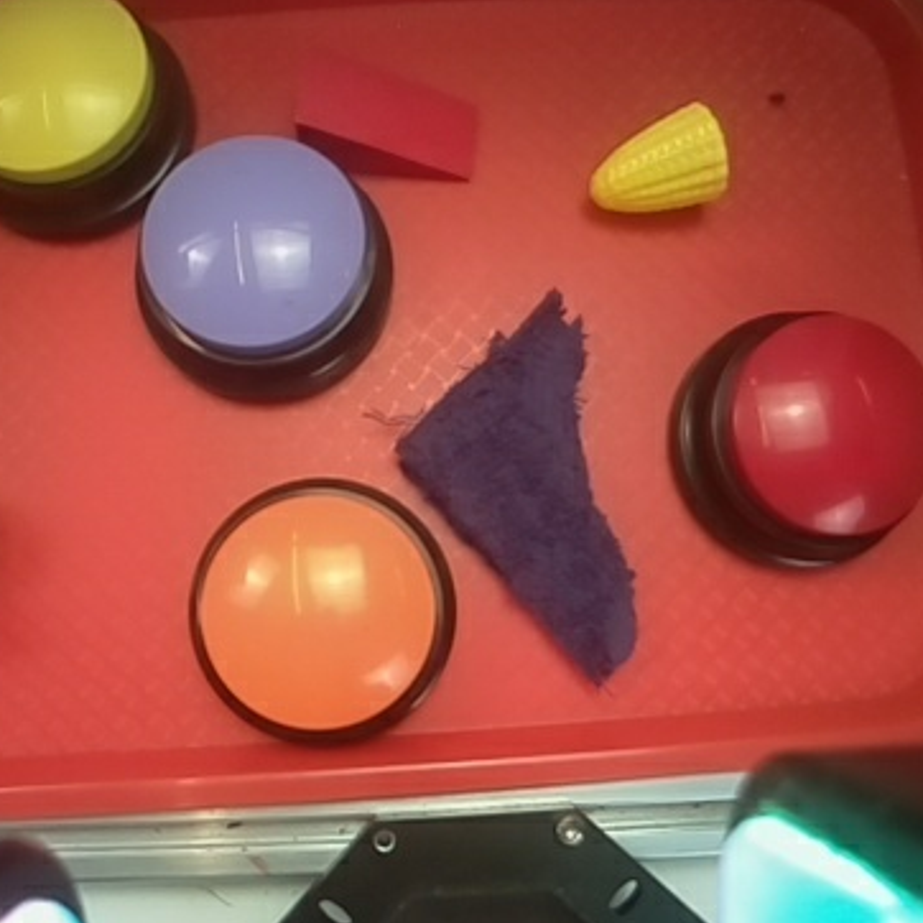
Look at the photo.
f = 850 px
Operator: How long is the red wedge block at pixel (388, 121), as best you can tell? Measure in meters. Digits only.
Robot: 0.064
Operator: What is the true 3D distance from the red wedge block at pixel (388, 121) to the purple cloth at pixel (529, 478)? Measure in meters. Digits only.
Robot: 0.138
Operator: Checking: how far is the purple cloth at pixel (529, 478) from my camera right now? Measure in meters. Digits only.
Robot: 0.282
